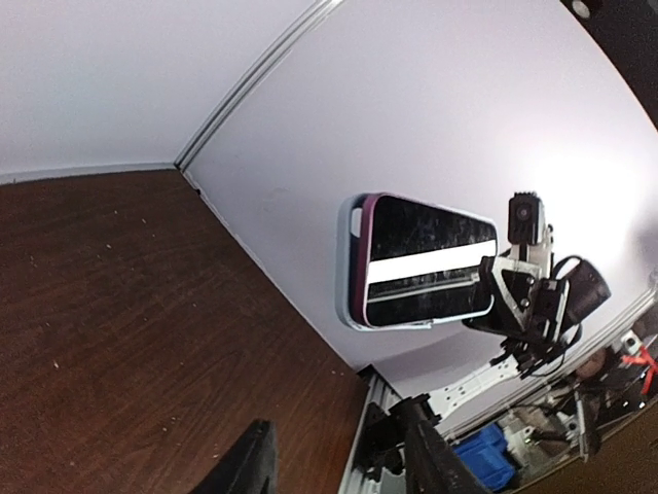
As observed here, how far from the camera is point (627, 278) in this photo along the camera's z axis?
638 millimetres

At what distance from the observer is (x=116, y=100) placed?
469mm

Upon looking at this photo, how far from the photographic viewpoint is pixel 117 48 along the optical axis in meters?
0.383

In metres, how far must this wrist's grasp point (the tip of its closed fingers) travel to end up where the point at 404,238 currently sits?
0.119

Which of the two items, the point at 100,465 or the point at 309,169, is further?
the point at 309,169

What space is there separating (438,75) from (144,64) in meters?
0.576

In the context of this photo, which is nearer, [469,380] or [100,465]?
[100,465]

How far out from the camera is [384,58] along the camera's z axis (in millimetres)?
665

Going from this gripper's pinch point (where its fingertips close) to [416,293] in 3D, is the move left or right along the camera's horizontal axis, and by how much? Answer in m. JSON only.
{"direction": "right", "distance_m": 0.045}

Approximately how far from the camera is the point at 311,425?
55.5 cm

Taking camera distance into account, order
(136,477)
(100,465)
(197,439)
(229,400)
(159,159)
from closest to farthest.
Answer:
1. (100,465)
2. (136,477)
3. (197,439)
4. (229,400)
5. (159,159)

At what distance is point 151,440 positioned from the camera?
0.326 metres

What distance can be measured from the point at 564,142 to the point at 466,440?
0.787m

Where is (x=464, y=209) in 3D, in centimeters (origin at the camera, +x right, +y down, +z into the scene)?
(27.1, -10.3, 70.5)

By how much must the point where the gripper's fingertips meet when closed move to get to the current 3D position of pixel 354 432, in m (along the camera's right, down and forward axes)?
(0.031, 0.292, 0.530)

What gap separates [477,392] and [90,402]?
0.602 meters

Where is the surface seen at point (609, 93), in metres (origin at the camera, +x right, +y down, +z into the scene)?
(0.614, -0.372, 0.557)

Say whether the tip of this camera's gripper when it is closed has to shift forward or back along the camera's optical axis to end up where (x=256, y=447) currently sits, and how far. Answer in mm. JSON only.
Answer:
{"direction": "back", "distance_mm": 17}

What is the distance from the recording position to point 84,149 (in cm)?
48.9

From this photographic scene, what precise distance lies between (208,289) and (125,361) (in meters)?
0.236

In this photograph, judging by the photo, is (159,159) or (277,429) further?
(159,159)

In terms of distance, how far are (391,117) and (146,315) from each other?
602 mm

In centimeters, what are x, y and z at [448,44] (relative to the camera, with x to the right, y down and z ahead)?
(23.9, -45.9, 62.6)

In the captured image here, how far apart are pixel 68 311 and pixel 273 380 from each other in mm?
352

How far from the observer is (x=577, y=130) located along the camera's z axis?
0.601 meters

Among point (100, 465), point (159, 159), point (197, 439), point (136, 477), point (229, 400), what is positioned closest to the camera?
point (100, 465)

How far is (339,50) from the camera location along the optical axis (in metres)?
0.681
